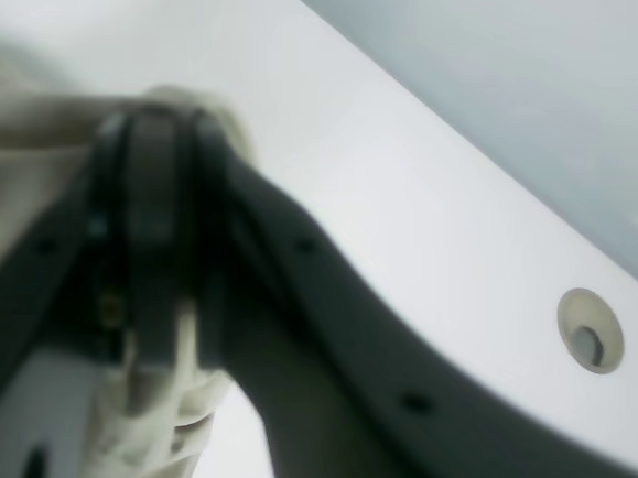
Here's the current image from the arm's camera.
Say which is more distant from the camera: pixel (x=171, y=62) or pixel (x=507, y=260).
pixel (x=507, y=260)
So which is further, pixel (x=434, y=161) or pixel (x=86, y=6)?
pixel (x=434, y=161)
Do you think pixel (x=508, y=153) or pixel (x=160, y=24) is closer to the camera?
pixel (x=160, y=24)
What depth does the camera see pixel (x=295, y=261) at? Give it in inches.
3.2
